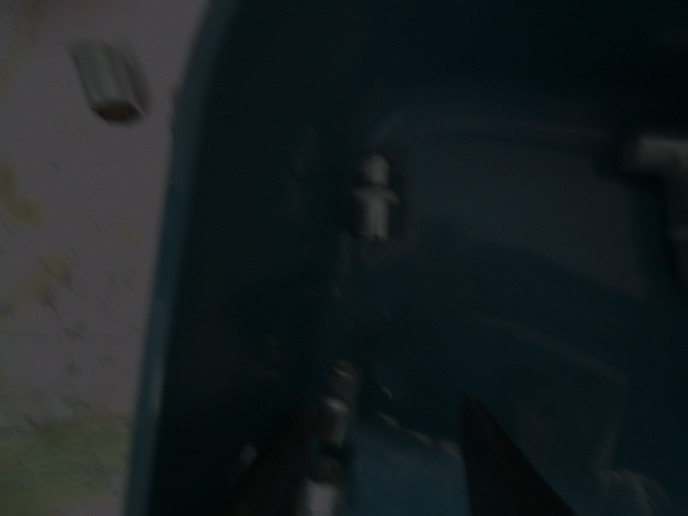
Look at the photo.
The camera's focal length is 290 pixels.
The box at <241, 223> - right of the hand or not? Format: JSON {"result": false}
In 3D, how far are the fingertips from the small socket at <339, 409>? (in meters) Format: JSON {"result_m": 0.018}
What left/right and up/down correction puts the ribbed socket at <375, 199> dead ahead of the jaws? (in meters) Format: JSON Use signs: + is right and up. {"right_m": -0.003, "up_m": 0.060}
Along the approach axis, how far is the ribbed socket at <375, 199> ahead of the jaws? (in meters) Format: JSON {"result_m": 0.031}
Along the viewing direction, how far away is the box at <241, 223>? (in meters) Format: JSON {"result_m": 0.070}
